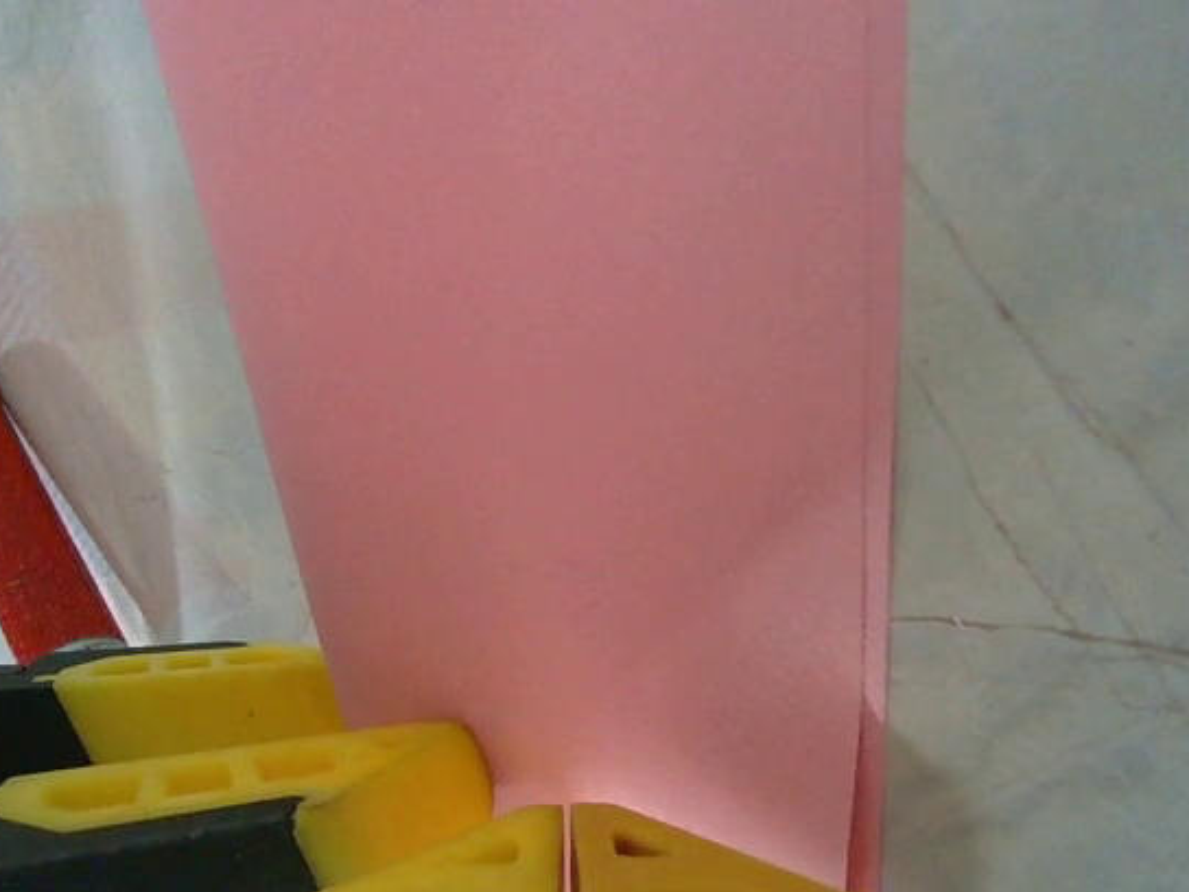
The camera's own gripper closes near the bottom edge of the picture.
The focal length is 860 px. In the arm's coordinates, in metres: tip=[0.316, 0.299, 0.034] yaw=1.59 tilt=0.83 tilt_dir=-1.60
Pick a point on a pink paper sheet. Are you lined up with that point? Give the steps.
Pink paper sheet: at (558, 256)
Where the gripper would land if lowered straight down: (687, 767)
Gap right in the picture ≈ -0.019 m
Gap up in the picture ≈ 0.059 m
Picture right, in the arm's axes = (cos(yaw), sin(yaw)) = (cos(1.59), sin(1.59)) = (-0.019, 1.000)
Picture up, in the arm's axes = (-sin(yaw), cos(yaw)) = (-1.000, -0.019)
Move = gap right × picture right + gap up × picture up = -0.019 × (-0.019, 1.000) + 0.059 × (-1.000, -0.019) = (-0.059, -0.020) m
Goal = tip + move = (0.316, 0.299) + (-0.059, -0.020) = (0.257, 0.279) m
Distance to move = √((-0.059)² + (-0.020)²) = 0.062 m
Lined up (within 0.02 m)? 0.062 ≥ 0.02, so no
